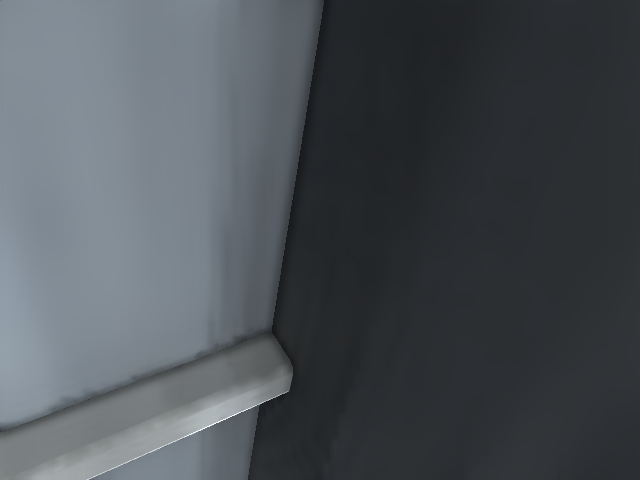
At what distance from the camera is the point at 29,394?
0.847 feet

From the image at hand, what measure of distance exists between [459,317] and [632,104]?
0.089 metres

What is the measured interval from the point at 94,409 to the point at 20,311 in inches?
3.21

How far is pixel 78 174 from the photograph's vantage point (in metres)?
0.198

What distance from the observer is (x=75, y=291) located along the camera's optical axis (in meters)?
0.232

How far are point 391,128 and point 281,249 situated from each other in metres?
0.117

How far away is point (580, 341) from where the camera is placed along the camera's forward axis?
0.481 feet

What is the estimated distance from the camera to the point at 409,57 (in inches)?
6.88

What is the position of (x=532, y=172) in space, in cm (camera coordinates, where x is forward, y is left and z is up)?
(14.6, -5.7, 1.8)

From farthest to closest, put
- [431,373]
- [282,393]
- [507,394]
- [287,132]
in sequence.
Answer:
[282,393] → [287,132] → [431,373] → [507,394]

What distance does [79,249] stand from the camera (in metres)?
0.219

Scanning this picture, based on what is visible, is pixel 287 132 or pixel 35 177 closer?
pixel 35 177

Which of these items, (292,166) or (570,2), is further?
(292,166)

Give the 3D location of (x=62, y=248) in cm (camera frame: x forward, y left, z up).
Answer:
(21.5, 10.2, -0.3)

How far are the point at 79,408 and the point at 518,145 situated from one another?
24.8cm

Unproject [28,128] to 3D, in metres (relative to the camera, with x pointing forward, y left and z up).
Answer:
(0.178, 0.095, 0.036)

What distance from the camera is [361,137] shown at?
0.680ft

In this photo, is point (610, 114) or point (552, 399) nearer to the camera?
point (610, 114)

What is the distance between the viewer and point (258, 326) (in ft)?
1.066

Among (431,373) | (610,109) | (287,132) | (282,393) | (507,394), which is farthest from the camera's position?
(282,393)

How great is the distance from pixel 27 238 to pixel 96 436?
11.9 centimetres

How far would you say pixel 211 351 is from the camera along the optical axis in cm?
31.6

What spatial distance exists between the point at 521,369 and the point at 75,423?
0.220 metres
